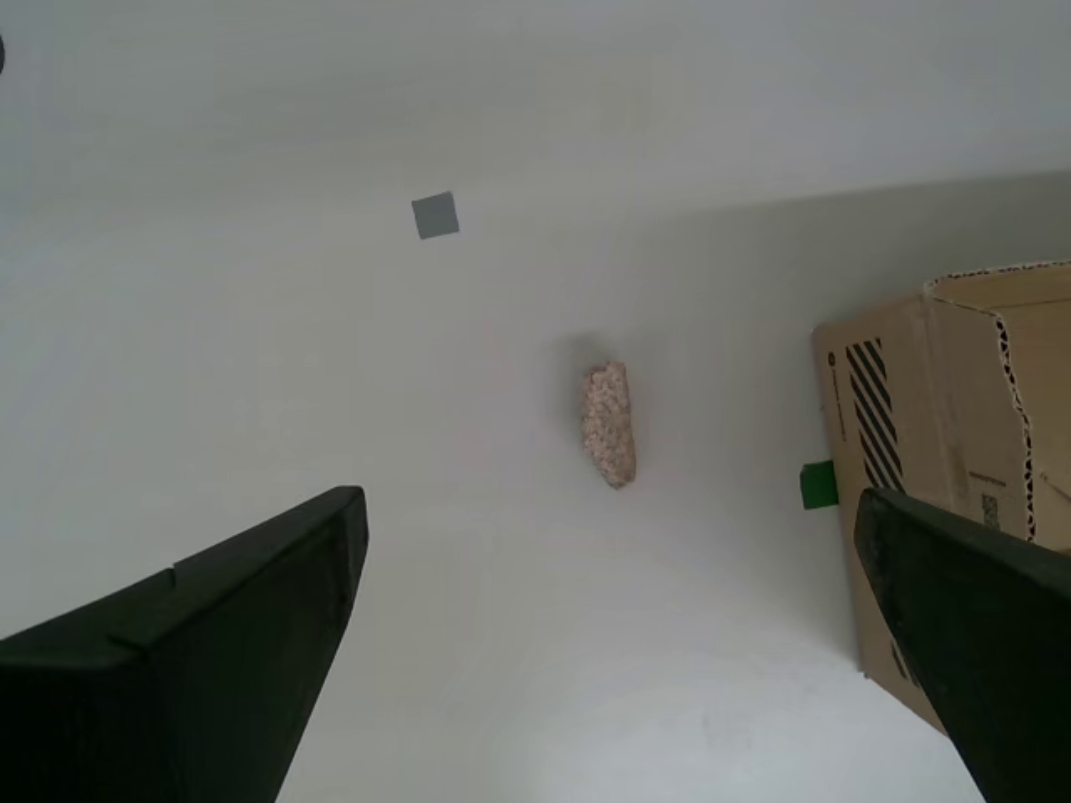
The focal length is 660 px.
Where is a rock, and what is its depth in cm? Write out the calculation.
Pixel: (608, 409)
Edge pixels: (600, 364), (613, 487)
Size in the image = sqrt((613 - 600)**2 + (487 - 364)**2) = 124 px
True size ~ 6.7 cm
Depth = focal length * true size / size in the image = 660 * 6.7 / 124 = 35.7 cm
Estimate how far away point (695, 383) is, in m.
0.365
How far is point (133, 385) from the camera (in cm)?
36.3
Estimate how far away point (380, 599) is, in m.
0.359
